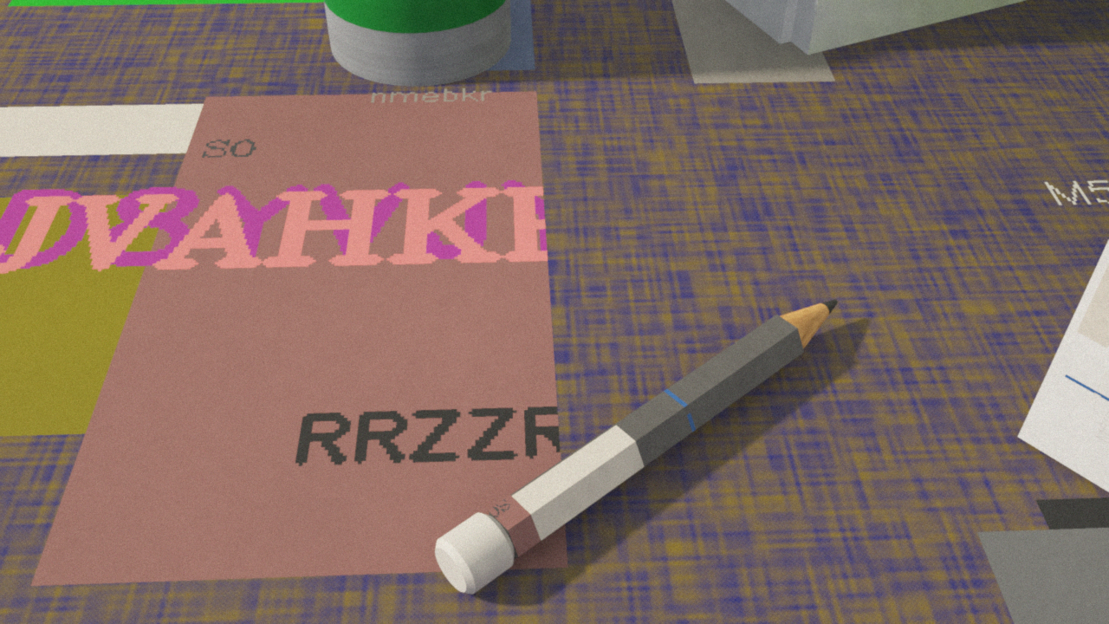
i need the depth for the pencil at pixel (620, 451)
(1) 7 inches
(2) 3 inches
(3) 1 inch
-> 1
i need the depth for the surface at (600, 442)
(1) 5 inches
(2) 7 inches
(3) 3 inches
(4) 2 inches
-> 2
i need the depth for the surface at (710, 209)
(1) 5 inches
(2) 1 inch
(3) 9 inches
(4) 3 inches
-> 3
i need the depth for the surface at (927, 536)
(1) 12 inches
(2) 7 inches
-> 2
i need the depth for the surface at (279, 620)
(1) 2 inches
(2) 3 inches
(3) 6 inches
(4) 1 inch
-> 3
i need the depth for the surface at (483, 16)
(1) 3 inches
(2) 1 inch
(3) 11 inches
(4) 5 inches
-> 3
Estimate, in the real 3D scene, the distance from the surface at (911, 12) to the pencil at pixel (620, 451).
(1) 7 inches
(2) 10 inches
-> 1
Report the depth value at the surface at (911, 12).
(1) 12 inches
(2) 6 inches
-> 1
